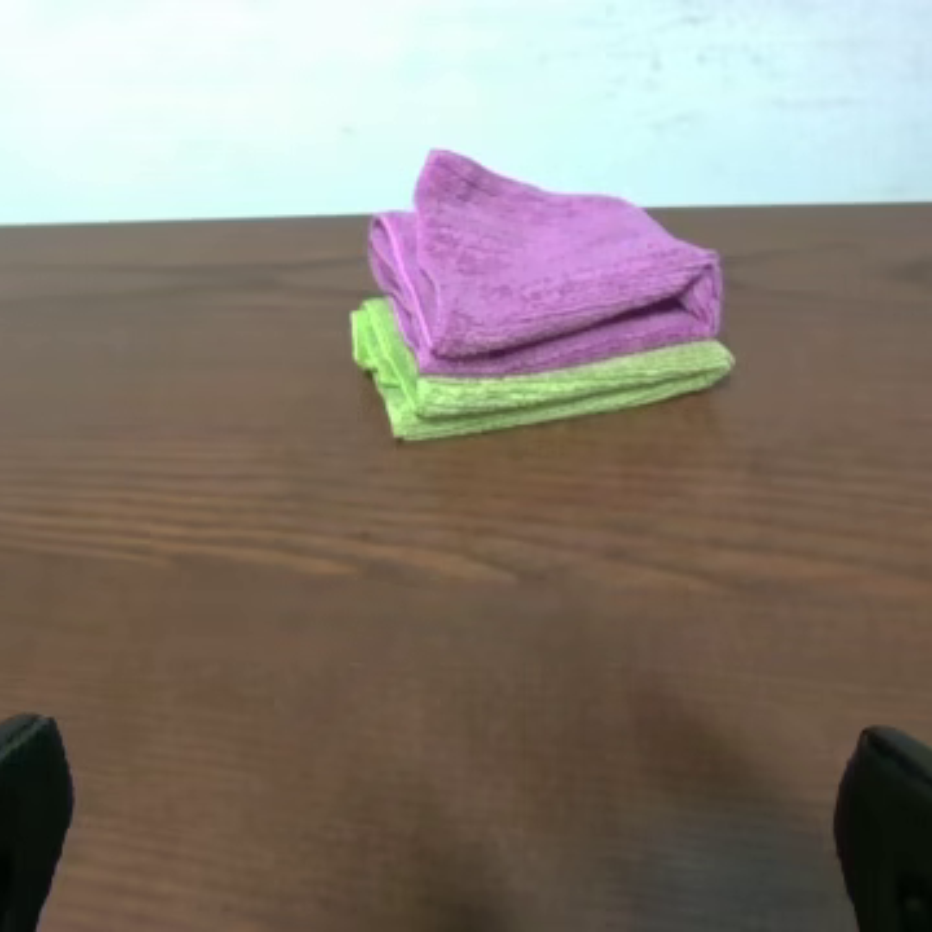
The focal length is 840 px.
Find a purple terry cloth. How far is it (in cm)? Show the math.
Location: (539, 283)
Edges: (371, 262), (715, 262)
Size in the image = 715 - 371 = 344 px
Physical size ~ 15.8 cm
Depth = focal length * physical size / size in the image = 840 * 15.8 / 344 = 38.6 cm
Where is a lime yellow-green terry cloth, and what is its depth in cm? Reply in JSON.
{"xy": [443, 405], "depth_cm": 37.0}
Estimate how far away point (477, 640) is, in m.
0.296
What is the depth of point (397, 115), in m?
0.590
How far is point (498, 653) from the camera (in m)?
0.291
